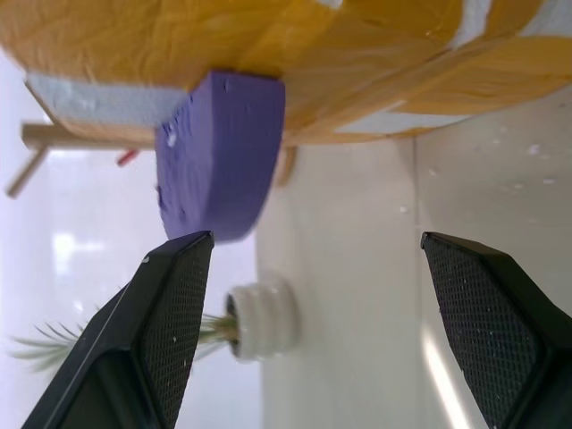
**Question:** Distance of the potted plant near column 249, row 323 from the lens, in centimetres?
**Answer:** 43.3

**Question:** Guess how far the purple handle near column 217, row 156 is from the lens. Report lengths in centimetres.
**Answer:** 8.9

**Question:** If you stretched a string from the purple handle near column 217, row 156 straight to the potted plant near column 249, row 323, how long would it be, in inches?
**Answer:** 14.8

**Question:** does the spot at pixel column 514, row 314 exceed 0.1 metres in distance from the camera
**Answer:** No.

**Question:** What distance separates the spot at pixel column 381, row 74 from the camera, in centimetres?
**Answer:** 9.0

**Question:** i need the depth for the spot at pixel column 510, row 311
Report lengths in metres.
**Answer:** 0.067

